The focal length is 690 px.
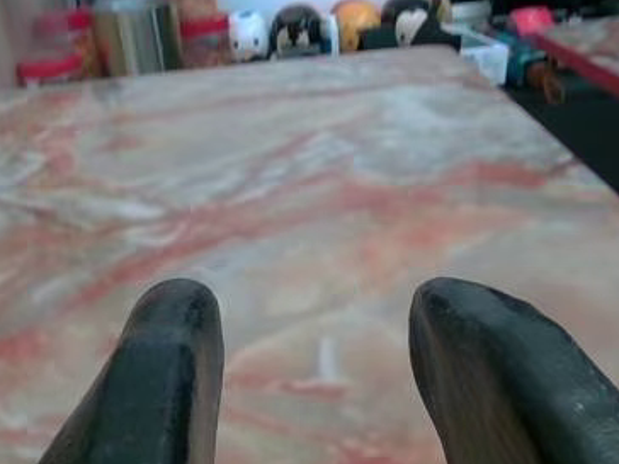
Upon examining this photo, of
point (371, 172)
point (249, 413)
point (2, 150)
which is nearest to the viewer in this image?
point (249, 413)

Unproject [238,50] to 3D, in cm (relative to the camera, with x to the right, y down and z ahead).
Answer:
(-12.8, -32.3, 122.4)

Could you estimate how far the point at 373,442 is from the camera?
0.220 m

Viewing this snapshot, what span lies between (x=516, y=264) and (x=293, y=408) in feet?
0.437

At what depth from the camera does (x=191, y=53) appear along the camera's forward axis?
1148mm

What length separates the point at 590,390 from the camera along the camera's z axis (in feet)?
0.222

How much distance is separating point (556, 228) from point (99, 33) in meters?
0.860

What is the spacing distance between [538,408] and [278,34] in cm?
122.4

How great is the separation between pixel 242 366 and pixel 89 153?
0.299 metres

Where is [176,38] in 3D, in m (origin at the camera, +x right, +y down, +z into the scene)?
(-0.208, -0.299, 1.053)

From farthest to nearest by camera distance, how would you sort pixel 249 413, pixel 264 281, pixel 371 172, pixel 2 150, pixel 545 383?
pixel 2 150
pixel 371 172
pixel 264 281
pixel 249 413
pixel 545 383

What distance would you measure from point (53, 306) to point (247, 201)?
0.134 metres

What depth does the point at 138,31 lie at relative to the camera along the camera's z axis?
1.003 meters

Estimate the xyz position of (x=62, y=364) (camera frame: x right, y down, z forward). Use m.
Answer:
(-0.100, 0.054, 0.266)

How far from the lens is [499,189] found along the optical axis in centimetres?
39.0

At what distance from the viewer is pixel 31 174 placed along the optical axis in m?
0.473

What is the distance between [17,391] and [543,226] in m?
0.253

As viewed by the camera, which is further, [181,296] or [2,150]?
[2,150]

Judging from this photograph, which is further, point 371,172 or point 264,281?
point 371,172

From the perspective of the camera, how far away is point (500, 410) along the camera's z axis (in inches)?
2.79

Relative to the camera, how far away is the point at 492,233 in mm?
342

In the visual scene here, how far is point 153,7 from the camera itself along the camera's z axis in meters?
1.003

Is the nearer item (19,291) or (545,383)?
(545,383)
